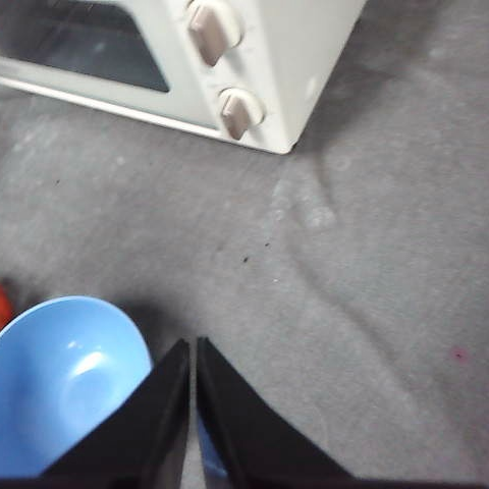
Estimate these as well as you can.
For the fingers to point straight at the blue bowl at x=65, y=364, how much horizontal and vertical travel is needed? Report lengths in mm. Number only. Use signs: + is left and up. (98, -147)
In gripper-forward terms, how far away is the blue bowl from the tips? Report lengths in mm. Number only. 199
